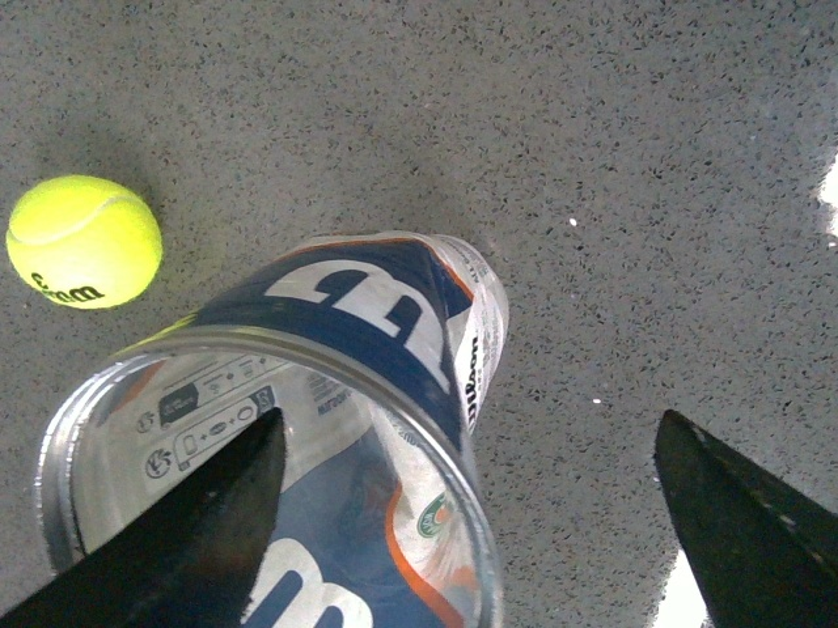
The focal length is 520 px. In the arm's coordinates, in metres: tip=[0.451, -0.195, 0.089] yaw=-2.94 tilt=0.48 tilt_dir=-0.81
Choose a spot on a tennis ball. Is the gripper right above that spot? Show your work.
Tennis ball: at (83, 236)
Spot straight below the gripper: (463, 431)
Gap right in the picture: about -0.198 m
Gap up in the picture: about 0.040 m
Picture right, in the arm's axes = (cos(yaw), sin(yaw)) = (cos(-2.94), sin(-2.94)) = (-0.980, -0.200)
Picture up, in the arm's axes = (-sin(yaw), cos(yaw)) = (0.200, -0.980)
Move = gap right * picture right + gap up * picture up = -0.198 * (-0.980, -0.200) + 0.040 * (0.200, -0.980) = (0.202, 0.000) m
Target = tip + move = (0.451, -0.195) + (0.202, 0.000) = (0.653, -0.195) m
Distance to move = sqrt(0.202^2 + 0.000^2) = 0.202 m
Lined up (within 0.02 m)? 0.202 >= 0.02, so no
